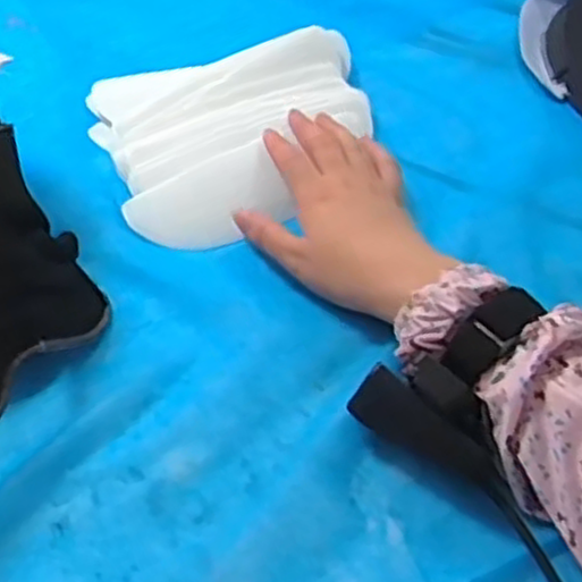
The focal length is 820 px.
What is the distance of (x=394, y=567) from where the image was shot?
1.237 ft

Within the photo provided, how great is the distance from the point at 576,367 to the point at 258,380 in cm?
16.1

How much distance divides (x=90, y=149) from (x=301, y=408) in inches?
9.95

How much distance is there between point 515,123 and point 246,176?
200 millimetres

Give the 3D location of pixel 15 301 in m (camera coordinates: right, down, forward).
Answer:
(-0.138, 0.005, 0.409)

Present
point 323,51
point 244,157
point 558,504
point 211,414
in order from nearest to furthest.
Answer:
point 558,504
point 211,414
point 244,157
point 323,51

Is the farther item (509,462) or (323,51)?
(323,51)

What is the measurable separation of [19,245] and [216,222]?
12.9 cm

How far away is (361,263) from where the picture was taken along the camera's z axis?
0.444 metres

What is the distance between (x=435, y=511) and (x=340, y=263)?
137mm

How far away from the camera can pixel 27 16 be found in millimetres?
663

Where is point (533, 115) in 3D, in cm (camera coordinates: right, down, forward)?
(17.5, -12.7, 58.3)

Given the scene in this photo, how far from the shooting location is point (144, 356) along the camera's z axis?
0.456 metres

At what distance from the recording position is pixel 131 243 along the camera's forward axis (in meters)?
0.506

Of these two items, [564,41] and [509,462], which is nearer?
[509,462]

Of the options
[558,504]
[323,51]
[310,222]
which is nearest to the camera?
[558,504]

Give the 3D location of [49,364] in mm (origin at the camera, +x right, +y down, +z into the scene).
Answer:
(-131, 40, 445)

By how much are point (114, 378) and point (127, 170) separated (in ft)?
0.499

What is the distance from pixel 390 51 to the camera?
63.8 centimetres

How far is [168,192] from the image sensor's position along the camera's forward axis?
20.39 inches

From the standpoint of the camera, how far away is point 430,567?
37.4cm

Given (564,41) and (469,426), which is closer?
(469,426)

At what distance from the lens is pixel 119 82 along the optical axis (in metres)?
0.593
